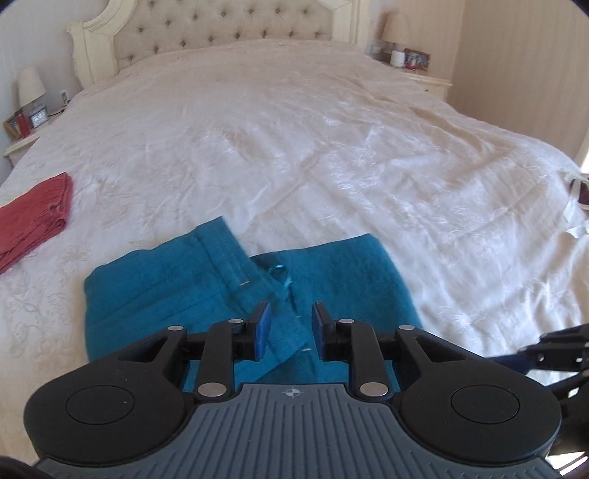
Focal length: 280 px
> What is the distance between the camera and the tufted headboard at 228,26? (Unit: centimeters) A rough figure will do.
approximately 115 centimeters
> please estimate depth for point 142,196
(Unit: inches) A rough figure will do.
approximately 17 inches
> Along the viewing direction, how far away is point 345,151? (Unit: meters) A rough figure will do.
approximately 0.53 meters
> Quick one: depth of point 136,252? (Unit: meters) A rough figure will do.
approximately 0.29 meters
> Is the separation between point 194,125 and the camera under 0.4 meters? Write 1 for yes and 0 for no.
0
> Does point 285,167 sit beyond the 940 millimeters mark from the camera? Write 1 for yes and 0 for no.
0
